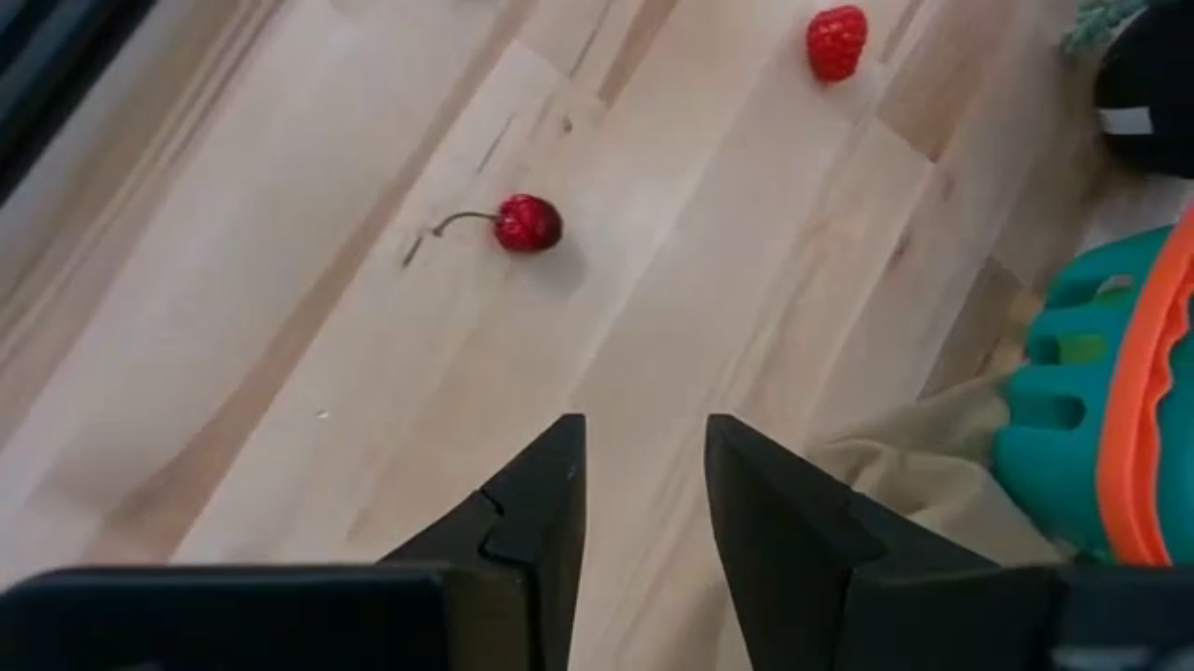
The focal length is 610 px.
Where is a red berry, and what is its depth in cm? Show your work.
Position in the image: (827, 47)
Endpoints: (806, 43), (864, 43)
Size in the image = 864 - 806 = 58 px
Real size ≈ 2.2 cm
Depth = focal length × real size / size in the image = 610 × 2.2 / 58 = 23.1 cm
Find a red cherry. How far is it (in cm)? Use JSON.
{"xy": [528, 222], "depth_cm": 20.6}
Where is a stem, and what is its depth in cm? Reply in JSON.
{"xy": [461, 215], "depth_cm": 21.4}
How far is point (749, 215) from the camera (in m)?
0.243
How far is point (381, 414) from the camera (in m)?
0.207
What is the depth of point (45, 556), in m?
0.182
